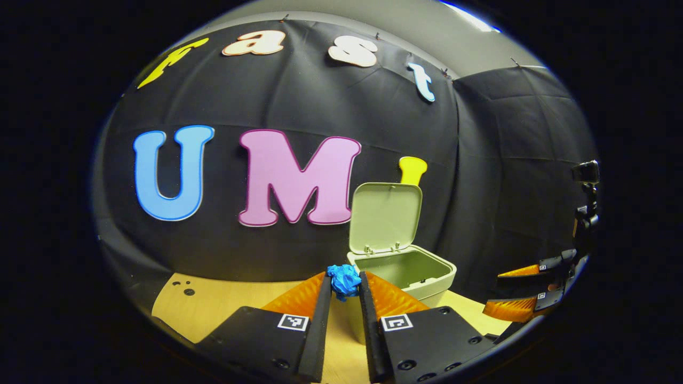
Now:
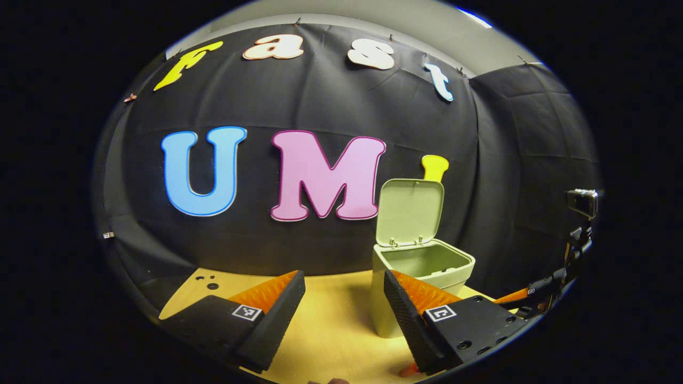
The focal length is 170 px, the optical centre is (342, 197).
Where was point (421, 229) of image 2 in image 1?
[398, 234]
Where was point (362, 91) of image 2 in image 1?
[339, 89]
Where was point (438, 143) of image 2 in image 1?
[417, 144]
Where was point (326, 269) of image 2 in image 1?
[298, 275]
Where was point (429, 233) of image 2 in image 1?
[407, 239]
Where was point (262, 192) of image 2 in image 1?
[229, 195]
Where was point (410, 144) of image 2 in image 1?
[387, 145]
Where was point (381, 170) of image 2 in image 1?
[355, 173]
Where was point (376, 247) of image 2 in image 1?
[350, 255]
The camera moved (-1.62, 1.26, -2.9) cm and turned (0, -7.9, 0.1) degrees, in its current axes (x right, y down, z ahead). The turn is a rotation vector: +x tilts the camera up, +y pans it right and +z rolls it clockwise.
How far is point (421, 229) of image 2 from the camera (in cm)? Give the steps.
Match in image 1: (398, 234)
Lens distortion: too large to triangulate
Estimated depth ≈ 42.2 cm
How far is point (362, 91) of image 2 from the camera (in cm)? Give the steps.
Match in image 1: (339, 89)
Lens distortion: too large to triangulate
Estimated depth ≈ 48.2 cm
